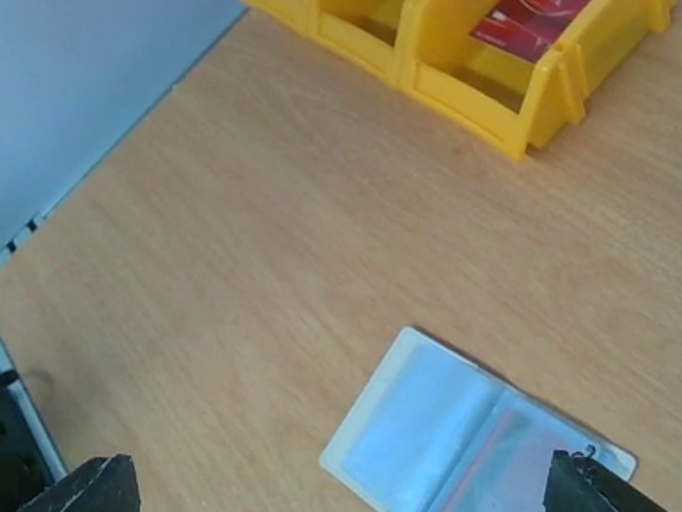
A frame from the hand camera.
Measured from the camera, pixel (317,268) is 51 cm away.
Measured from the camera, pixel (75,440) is 54 cm away.
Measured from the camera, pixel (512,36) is 50 cm away.
